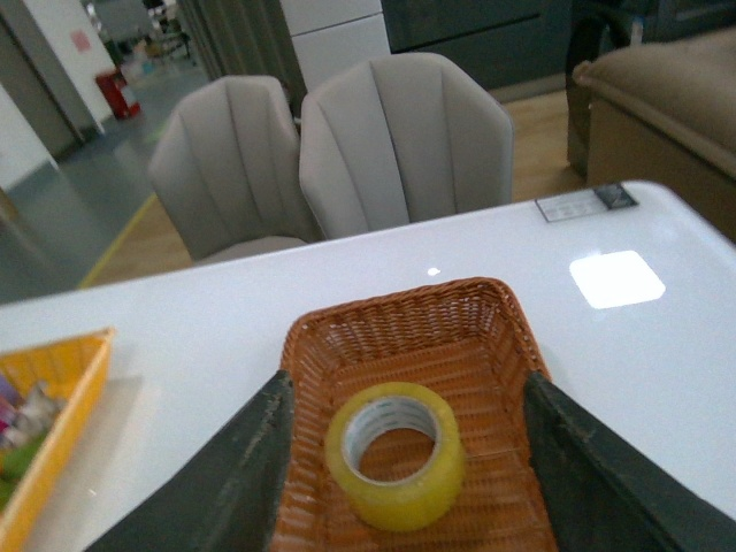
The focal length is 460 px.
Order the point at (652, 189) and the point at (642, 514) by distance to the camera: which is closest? the point at (642, 514)
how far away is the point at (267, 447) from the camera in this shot 8.0 cm
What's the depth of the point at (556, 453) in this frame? 8.3 cm
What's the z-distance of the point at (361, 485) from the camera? 35.0 cm
